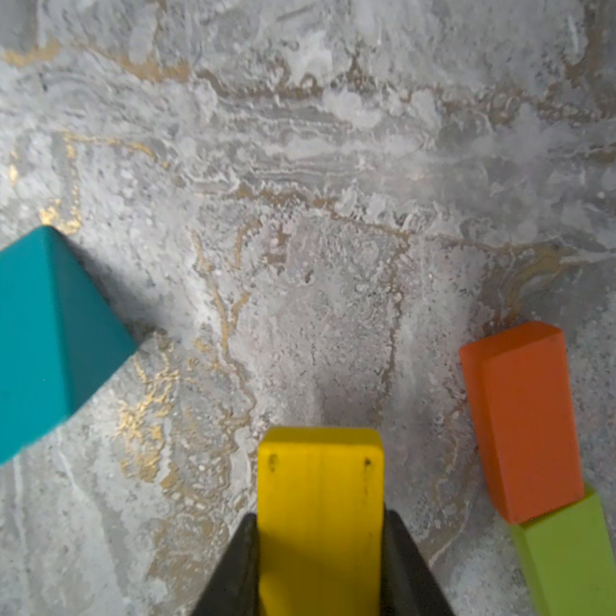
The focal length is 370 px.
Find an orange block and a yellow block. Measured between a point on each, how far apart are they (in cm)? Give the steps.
Orange block: pixel (514, 365), depth ≈ 11.6 cm
Yellow block: pixel (318, 466), depth ≈ 8.2 cm
Offset in the image plane ≈ 6.3 cm
Depth offset = 11.6 - 8.2 = 3.4 cm
Total distance = √(offset in the image plane² + depth offset²) = √(6.3² + 3.4²) = 7.2 cm
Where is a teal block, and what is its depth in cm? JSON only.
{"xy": [45, 337], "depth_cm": 8.5}
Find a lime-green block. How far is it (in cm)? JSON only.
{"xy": [563, 543], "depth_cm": 13.4}
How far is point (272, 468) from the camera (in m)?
0.083
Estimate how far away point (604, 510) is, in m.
0.158
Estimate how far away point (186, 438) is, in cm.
12.2
